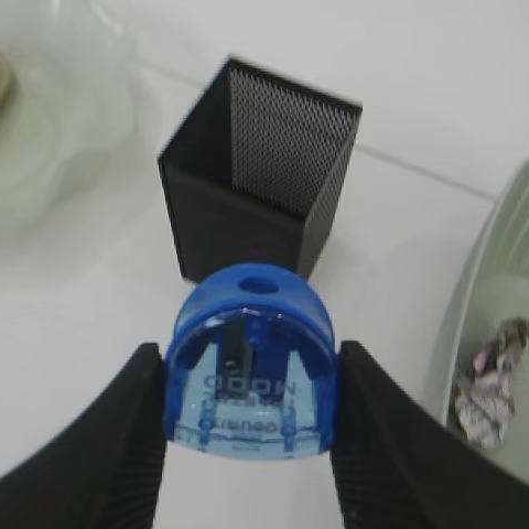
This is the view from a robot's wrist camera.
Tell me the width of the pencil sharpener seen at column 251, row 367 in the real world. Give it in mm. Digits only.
34
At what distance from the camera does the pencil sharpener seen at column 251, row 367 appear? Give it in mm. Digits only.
109
